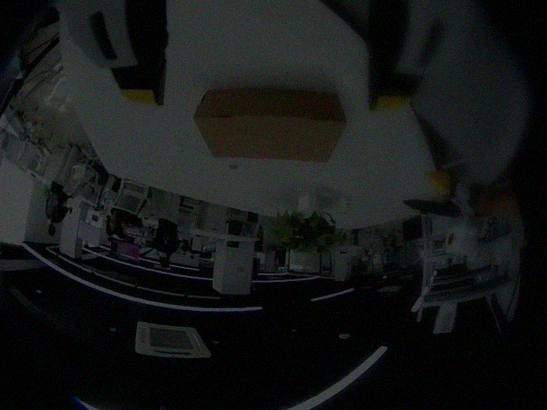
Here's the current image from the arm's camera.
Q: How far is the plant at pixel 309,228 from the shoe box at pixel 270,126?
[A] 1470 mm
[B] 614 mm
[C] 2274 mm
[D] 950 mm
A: B
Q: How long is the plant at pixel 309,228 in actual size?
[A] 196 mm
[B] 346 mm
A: B
